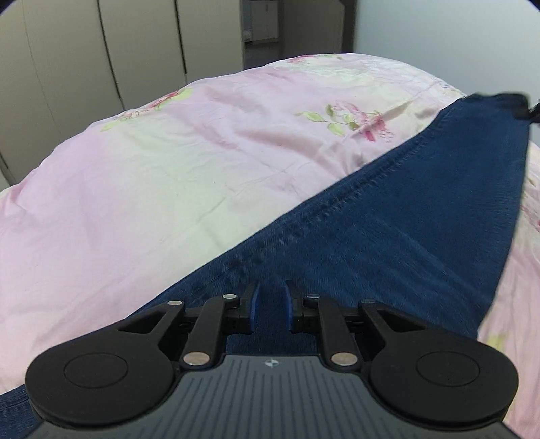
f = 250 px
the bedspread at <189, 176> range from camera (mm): 245
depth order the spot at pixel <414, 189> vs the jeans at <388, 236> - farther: spot at pixel <414, 189>
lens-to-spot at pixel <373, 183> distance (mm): 229
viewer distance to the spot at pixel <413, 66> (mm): 610
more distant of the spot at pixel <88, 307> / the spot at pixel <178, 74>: spot at pixel <178, 74>
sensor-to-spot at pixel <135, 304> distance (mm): 160
